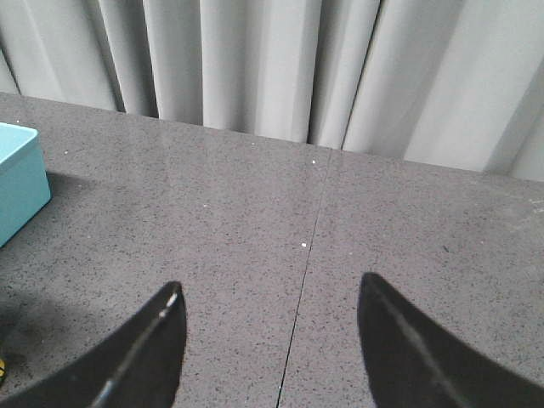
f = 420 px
Under 110 centimetres from the camera, the surface at (126,207)? Return a boolean.

True

Under 50 centimetres from the camera, the surface at (39,27)? Return a boolean.

False

Under 30 centimetres from the camera, the surface at (536,156)? Return a boolean.

False

Under 38 centimetres from the camera, the surface at (437,220)? Return a boolean.

False

Under 40 centimetres from the camera, the surface at (308,168)? Return a boolean.

False

Under 200 centimetres from the camera, the surface at (231,47)? Return a boolean.

True

